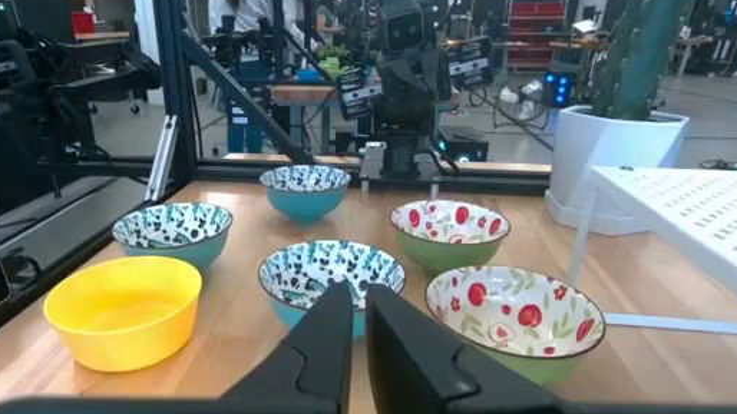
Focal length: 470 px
**What's the sideways correction so the jaws line up with the perforated white rack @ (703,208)?
a) 23 centimeters to the right b) 23 centimeters to the left**
a)

**How far away is the yellow bowl @ (122,307) from the hand's fingertips?
a) 60 centimeters b) 38 centimeters**
b)

**How far ahead, along the approach direction, is the perforated white rack from the gripper fingers?
a) 9 centimeters b) 18 centimeters**
b)

**Looking at the image, how far left or right of the fingertips is the mini bowl @ (518,314)?
a) 17 centimeters to the left b) 17 centimeters to the right**
b)

